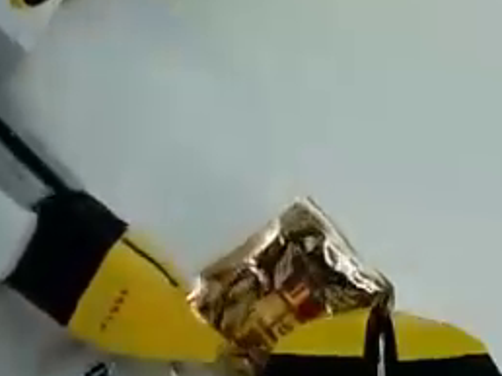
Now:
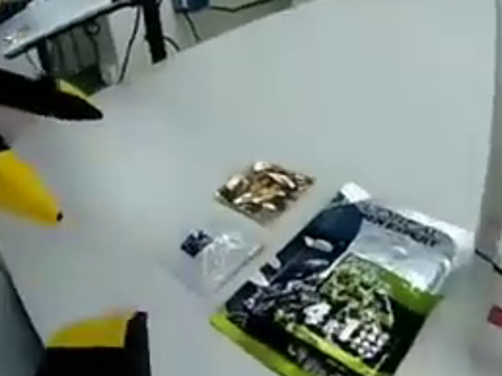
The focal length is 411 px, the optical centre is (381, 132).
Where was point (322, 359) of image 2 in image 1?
out of view
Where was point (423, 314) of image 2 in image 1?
out of view
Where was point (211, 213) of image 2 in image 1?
hidden
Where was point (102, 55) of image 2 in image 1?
out of view
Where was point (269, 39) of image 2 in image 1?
out of view
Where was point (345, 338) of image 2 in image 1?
out of view
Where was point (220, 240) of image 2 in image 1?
out of view
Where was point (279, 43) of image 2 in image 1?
out of view
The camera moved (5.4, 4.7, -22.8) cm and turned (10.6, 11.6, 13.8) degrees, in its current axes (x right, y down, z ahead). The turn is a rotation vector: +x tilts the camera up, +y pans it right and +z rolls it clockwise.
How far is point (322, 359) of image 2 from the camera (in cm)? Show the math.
Same point in image 1: out of view, so can't triangulate
Estimated depth: about 20.7 cm
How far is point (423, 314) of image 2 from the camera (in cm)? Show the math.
Same point in image 1: out of view, so can't triangulate
Estimated depth: about 23.4 cm
